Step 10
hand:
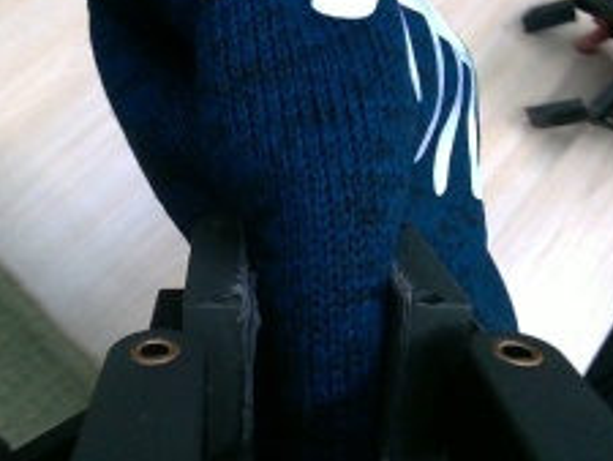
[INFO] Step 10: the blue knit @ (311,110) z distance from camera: 8 cm
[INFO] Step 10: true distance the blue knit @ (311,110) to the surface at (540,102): 47 cm
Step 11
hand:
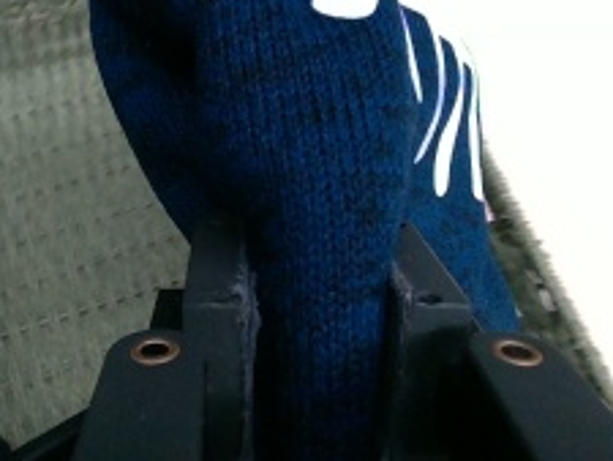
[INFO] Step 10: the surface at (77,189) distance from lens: 39 cm
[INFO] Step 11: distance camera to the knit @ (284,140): 8 cm
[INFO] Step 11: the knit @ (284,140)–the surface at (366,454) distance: 5 cm
